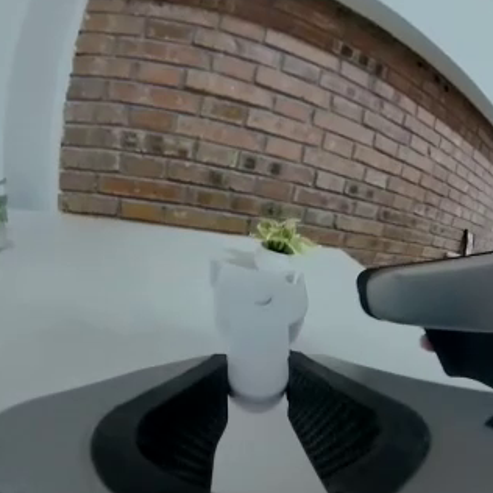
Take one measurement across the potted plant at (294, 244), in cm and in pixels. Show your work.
Physical span ≈ 7.8 cm
Edge pixels: (259, 244), (315, 244)
Span in the image = 315 - 259 = 56 px
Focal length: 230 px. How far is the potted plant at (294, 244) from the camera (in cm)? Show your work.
Depth = focal length · physical span / span in the image = 230 · 7.8 / 56 = 32.0 cm
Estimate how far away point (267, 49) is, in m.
0.525
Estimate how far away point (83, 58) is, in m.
0.416
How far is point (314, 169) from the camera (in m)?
0.685
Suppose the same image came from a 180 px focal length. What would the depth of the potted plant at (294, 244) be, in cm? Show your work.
Depth = focal length · physical span / span in the image = 180 · 7.8 / 56 = 25.1 cm
